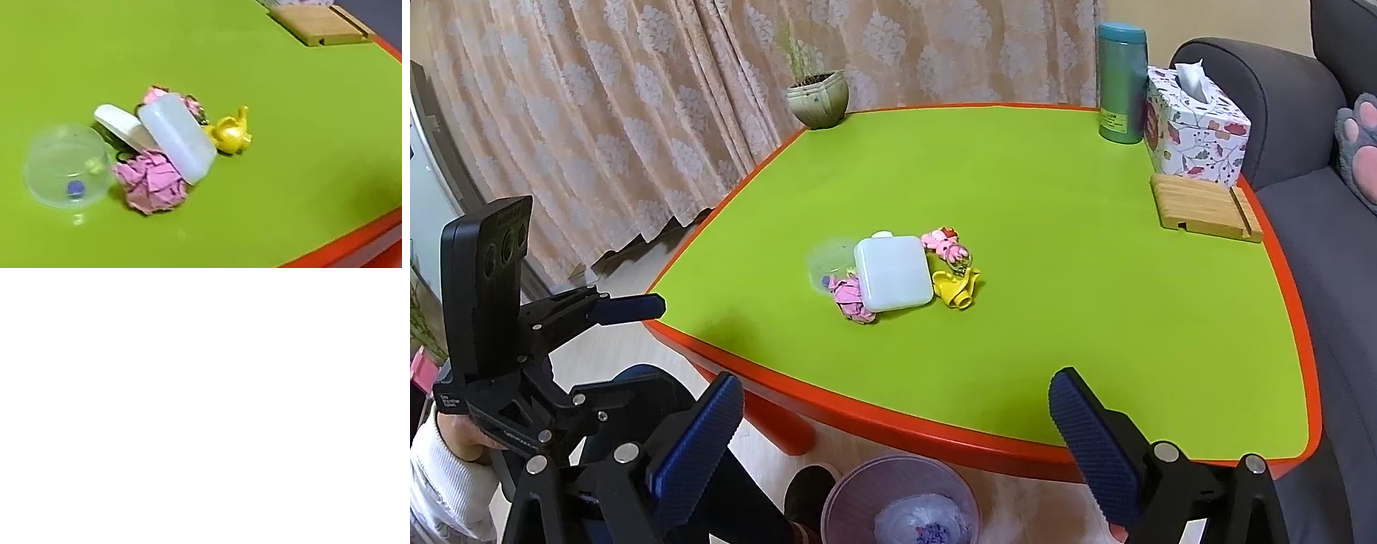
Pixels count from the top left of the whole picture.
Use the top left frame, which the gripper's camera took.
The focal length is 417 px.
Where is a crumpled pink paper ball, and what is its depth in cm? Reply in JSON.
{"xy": [151, 181], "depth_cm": 23.7}
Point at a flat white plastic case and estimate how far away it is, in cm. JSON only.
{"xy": [178, 141], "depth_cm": 24.4}
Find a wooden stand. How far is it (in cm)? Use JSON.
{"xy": [322, 25], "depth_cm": 47.7}
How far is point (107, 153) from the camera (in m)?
0.278
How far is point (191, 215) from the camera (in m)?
0.264
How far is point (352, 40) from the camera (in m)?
0.490
